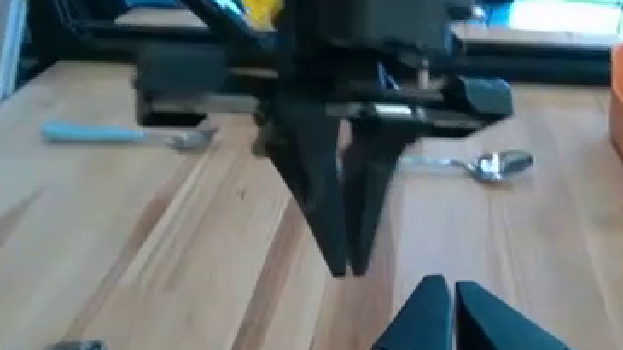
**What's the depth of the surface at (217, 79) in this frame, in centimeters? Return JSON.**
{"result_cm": 24.0}

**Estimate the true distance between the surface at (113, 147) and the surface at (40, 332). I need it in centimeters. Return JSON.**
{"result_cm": 20.8}

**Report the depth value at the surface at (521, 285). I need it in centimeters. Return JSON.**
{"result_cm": 34.0}

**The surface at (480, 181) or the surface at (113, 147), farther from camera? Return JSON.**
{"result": "surface at (113, 147)"}

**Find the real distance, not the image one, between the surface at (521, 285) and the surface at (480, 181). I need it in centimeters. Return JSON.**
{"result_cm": 11.8}

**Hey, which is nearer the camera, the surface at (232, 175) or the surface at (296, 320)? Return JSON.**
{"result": "surface at (296, 320)"}

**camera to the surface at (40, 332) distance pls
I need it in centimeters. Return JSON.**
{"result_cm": 34.7}

